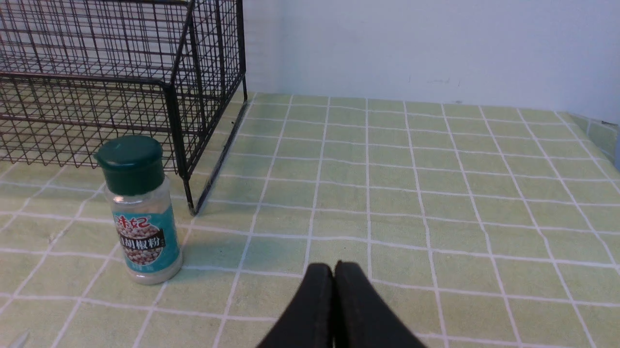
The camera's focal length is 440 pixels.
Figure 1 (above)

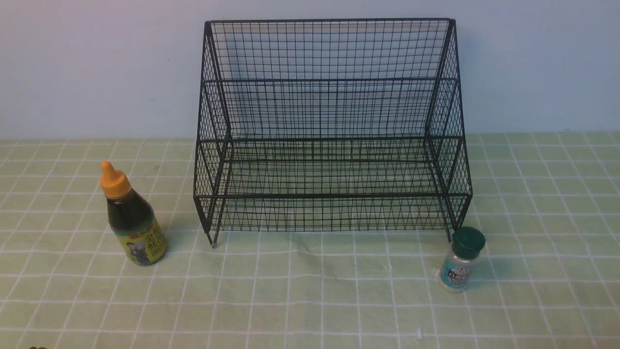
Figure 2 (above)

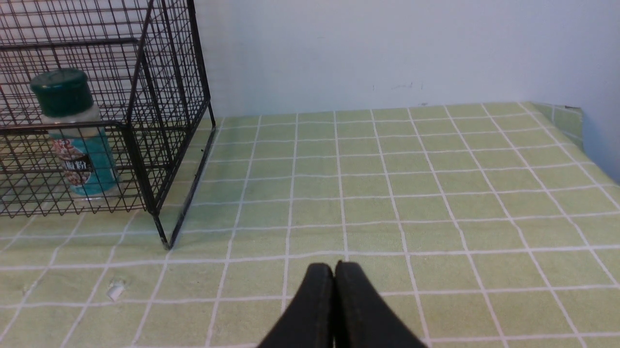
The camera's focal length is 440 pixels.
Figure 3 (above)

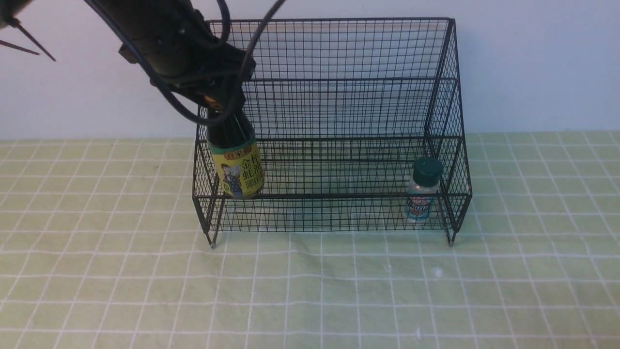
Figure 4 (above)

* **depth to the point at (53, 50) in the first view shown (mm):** 557
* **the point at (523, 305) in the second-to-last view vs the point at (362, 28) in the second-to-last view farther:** point at (362, 28) in the second-to-last view
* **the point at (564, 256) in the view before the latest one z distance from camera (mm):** 338
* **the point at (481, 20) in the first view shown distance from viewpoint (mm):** 506
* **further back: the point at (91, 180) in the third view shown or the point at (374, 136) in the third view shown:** point at (374, 136) in the third view shown
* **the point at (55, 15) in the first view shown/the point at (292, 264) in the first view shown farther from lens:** point at (55, 15) in the first view shown
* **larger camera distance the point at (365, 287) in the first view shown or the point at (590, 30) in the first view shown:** point at (590, 30) in the first view shown
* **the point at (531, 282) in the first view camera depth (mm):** 323
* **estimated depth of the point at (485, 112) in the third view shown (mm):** 555
